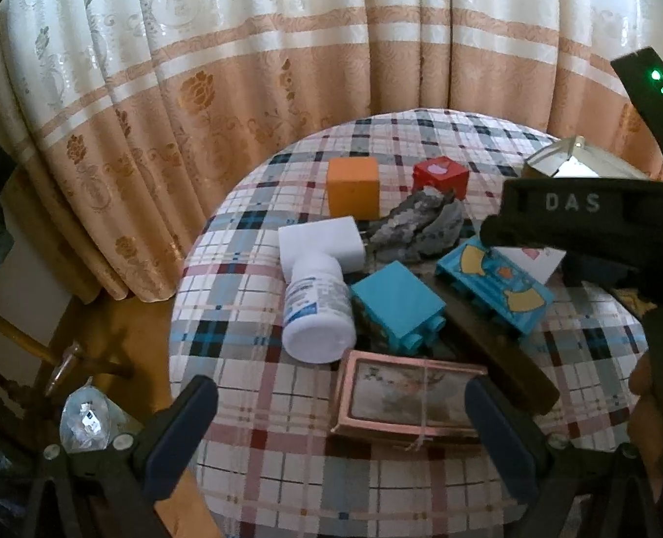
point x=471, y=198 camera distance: 24.7 cm
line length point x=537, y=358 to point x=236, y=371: 17.1 cm
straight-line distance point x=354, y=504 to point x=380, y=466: 2.1 cm
